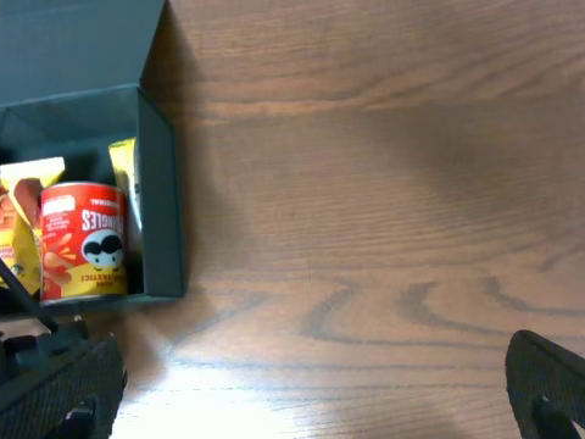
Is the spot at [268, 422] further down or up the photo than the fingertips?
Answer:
Down
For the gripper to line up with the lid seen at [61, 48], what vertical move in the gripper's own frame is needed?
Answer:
63 millimetres up
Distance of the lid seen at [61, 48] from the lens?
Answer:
381 millimetres
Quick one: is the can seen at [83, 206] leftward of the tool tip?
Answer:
Yes
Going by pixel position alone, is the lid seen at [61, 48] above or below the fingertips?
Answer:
Above
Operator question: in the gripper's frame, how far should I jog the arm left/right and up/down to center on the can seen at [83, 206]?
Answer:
190 millimetres left, then 57 millimetres down
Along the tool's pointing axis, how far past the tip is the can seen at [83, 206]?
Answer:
230 millimetres
